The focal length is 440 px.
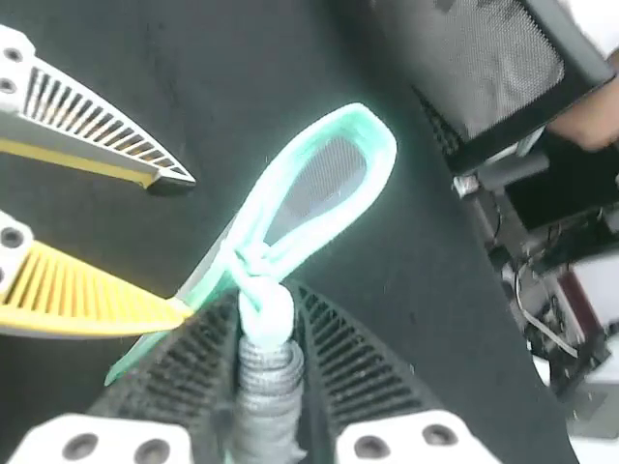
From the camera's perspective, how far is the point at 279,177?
0.138 m

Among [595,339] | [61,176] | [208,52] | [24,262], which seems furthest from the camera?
[595,339]

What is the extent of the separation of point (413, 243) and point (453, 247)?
0.058 meters

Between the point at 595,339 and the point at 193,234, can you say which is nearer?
the point at 193,234

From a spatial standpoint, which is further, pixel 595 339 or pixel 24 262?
pixel 595 339

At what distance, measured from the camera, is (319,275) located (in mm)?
413

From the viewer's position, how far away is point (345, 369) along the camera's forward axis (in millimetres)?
95

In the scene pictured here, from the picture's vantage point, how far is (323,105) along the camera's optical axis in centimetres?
48.2

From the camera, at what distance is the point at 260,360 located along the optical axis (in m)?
0.113

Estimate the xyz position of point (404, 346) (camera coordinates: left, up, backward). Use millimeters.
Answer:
(-99, -119, -432)

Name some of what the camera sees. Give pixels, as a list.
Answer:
- pouch (324, 178)

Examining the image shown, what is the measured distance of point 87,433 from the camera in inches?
2.91

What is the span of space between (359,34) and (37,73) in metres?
0.484

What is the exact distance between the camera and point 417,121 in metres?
0.548

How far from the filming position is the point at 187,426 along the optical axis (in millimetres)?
79

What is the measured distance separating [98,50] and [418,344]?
1.319 feet

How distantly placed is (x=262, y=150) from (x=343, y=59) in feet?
0.594

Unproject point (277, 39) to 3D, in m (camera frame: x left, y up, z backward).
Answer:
(0.029, 0.204, -0.482)
